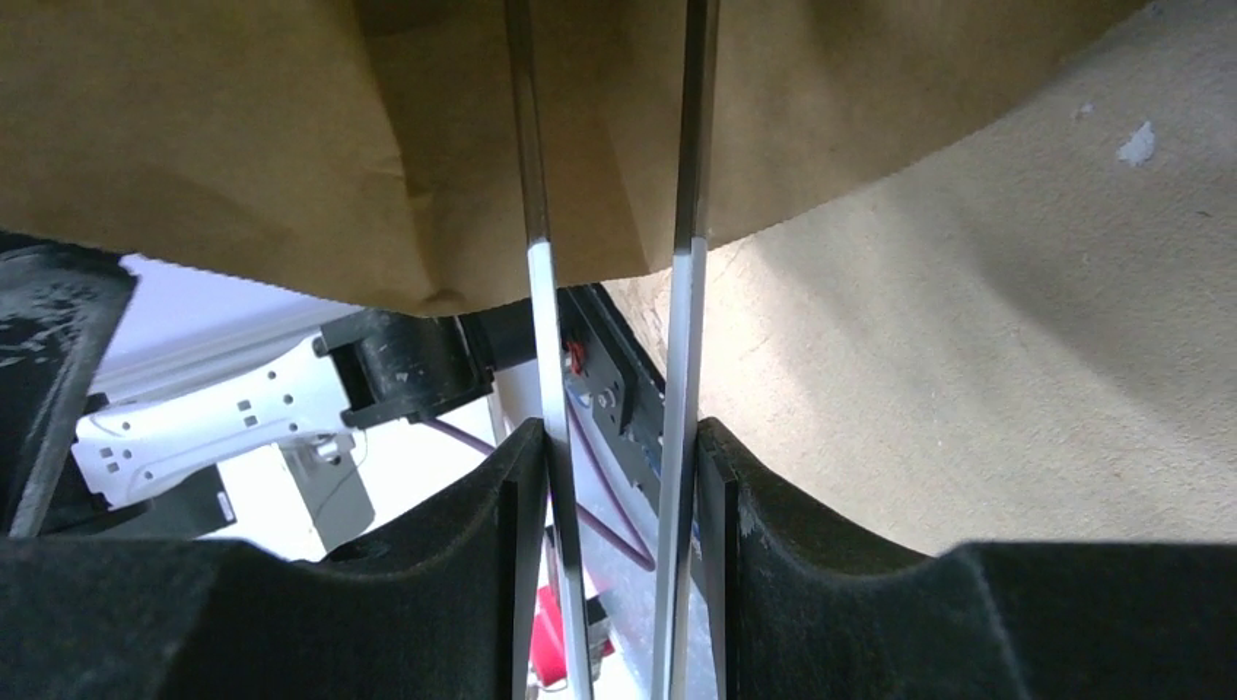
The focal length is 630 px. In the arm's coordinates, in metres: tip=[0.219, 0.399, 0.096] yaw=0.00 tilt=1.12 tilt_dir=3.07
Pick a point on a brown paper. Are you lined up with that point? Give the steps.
Brown paper: at (219, 131)
Spot straight below the gripper: (891, 318)
Gap right in the image ≈ -0.043 m
Gap up in the image ≈ 0.067 m
Image right, in the arm's axes = (cos(yaw), sin(yaw)) = (cos(0.00), sin(0.00)) = (1.000, 0.000)
Image up, in the arm's axes = (-sin(yaw), cos(yaw)) = (0.000, 1.000)
Move = gap right × image right + gap up × image up = -0.043 × (1.000, 0.000) + 0.067 × (0.000, 1.000) = (-0.043, 0.067) m
New position = tip + move = (0.219, 0.399) + (-0.043, 0.067) = (0.176, 0.466) m
Distance to move = √((-0.043)² + 0.067²) = 0.080 m
Lined up (within 0.02 m)? 0.080 ≥ 0.02, so no
